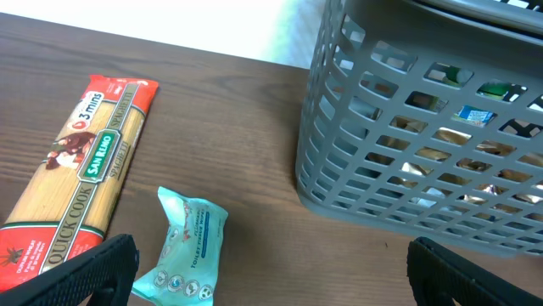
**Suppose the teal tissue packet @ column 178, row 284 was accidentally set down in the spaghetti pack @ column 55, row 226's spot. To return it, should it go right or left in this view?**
right

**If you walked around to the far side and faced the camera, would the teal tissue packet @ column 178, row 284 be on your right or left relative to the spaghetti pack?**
left

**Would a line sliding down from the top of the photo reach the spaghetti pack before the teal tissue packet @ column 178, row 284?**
yes

